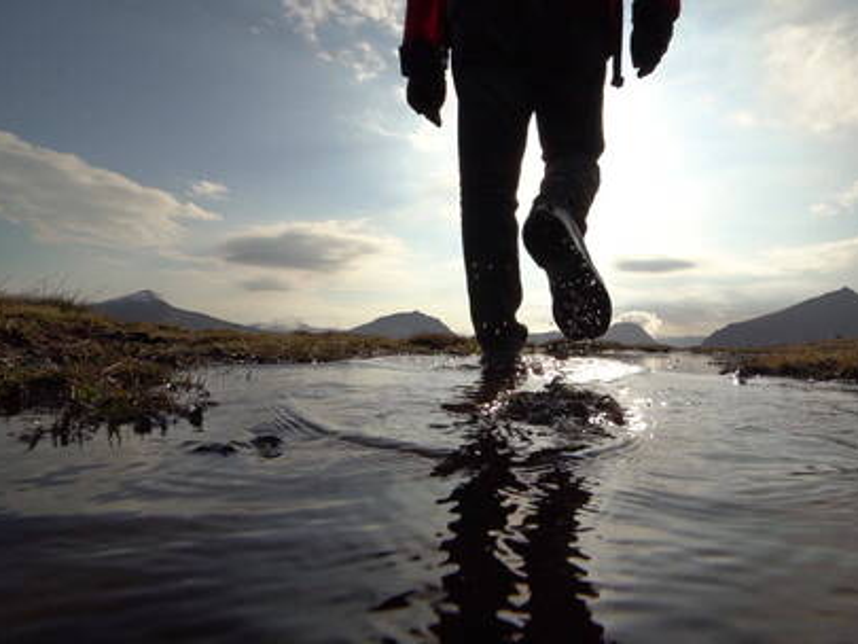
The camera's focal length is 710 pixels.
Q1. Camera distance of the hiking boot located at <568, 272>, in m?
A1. Approx. 1.385 m

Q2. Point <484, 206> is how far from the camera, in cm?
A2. Approx. 148.2 cm

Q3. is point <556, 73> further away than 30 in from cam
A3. Yes

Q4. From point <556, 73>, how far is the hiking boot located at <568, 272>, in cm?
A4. Approx. 44.7 cm

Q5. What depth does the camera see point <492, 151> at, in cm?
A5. Approx. 148.7 cm

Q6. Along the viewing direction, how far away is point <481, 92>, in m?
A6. Approx. 1.484 m

